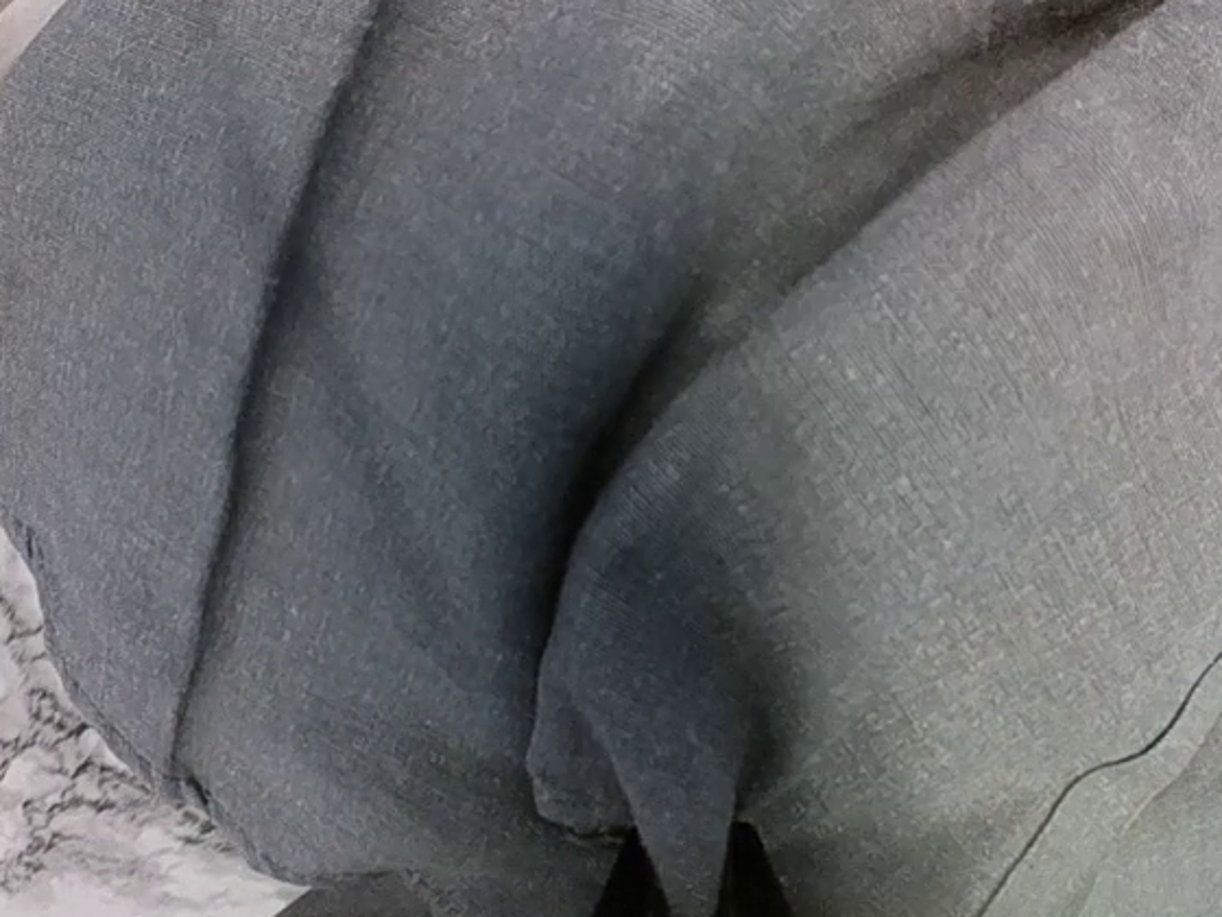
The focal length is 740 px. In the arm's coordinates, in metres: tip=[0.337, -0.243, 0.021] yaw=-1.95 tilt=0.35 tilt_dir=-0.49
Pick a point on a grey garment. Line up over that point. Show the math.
Grey garment: at (583, 383)
Where the gripper would land: (695, 856)
Offset right in the picture ~ -0.013 m
Offset up in the picture ~ 0.065 m
Picture right, in the arm's axes = (cos(yaw), sin(yaw)) = (cos(-1.95), sin(-1.95)) = (-0.370, -0.929)
Picture up, in the arm's axes = (-sin(yaw), cos(yaw)) = (0.929, -0.370)
Move = offset right * picture right + offset up * picture up = -0.013 * (-0.370, -0.929) + 0.065 * (0.929, -0.370) = (0.065, -0.012) m
Target = tip + move = (0.337, -0.243) + (0.065, -0.012) = (0.402, -0.255) m
Length of the move = sqrt(0.065**2 + (-0.012)**2) = 0.066 m
Lined up before moving (within 0.02 m)? 0.066 >= 0.02, so no
